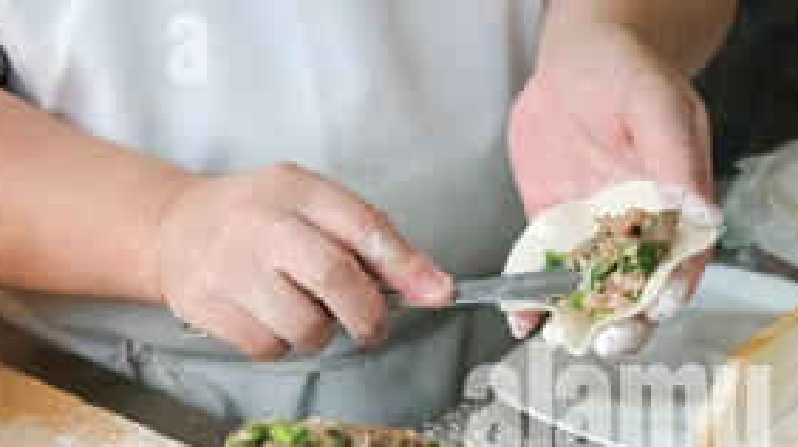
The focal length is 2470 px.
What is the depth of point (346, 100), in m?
1.130
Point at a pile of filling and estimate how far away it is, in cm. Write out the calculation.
Pixel: (618, 258)
Edge pixels: (570, 304), (674, 210)
Apparent size = √((674 - 570)² + (304 - 210)²) = 140 px
Real size ≈ 5.8 cm
Distance = focal length · real size / apparent size = 2470 · 5.8 / 140 = 102.3 cm
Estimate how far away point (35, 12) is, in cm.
109.1
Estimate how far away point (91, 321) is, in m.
1.167
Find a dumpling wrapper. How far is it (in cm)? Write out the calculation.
Pixel: (578, 230)
Edge pixels: (502, 304), (717, 230)
Apparent size = √((717 - 502)² + (304 - 230)²) = 227 px
Real size ≈ 9.9 cm
Distance = focal length · real size / apparent size = 2470 · 9.9 / 227 = 107.7 cm
